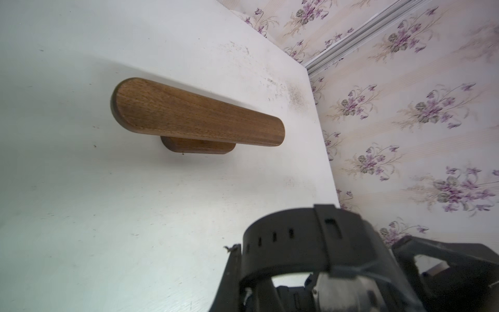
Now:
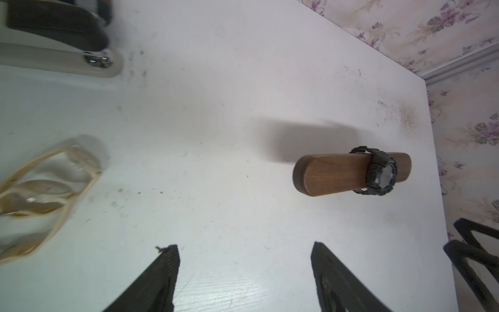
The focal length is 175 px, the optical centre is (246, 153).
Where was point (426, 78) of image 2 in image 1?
[307, 68]
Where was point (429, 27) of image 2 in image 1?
[299, 19]
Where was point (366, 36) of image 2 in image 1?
[252, 21]
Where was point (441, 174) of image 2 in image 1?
[327, 144]
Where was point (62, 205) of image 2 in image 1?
out of view
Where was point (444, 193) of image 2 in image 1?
[331, 159]
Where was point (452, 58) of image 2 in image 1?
[320, 50]
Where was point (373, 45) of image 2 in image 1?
[260, 32]
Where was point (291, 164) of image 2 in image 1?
hidden
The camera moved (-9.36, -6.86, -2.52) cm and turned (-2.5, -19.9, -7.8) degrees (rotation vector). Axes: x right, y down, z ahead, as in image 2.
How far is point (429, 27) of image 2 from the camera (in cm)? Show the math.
In image 1: (299, 19)
Lens distortion: small, but non-square pixels can throw off triangulation
Depth ≈ 46.8 cm
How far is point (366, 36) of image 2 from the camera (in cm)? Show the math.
In image 1: (252, 21)
Lens distortion: small, but non-square pixels can throw off triangulation
Depth ≈ 49.8 cm
